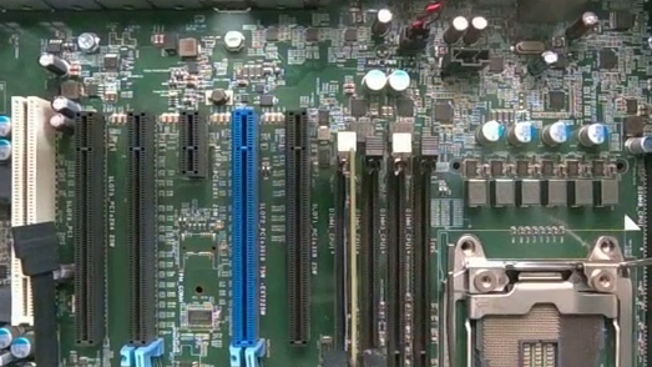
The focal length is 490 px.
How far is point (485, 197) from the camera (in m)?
0.192
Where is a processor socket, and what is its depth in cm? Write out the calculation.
Location: (540, 360)
Endpoints: (467, 345), (633, 343)
Span in the image = sqrt((633 - 467)^2 + (345 - 343)^2) = 166 px
True span: about 6.7 cm
Depth = focal length * true span / span in the image = 490 * 6.7 / 166 = 19.8 cm
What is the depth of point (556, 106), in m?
0.197
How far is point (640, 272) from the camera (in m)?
0.197
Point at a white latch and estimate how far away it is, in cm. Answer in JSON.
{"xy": [347, 141], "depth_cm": 17.8}
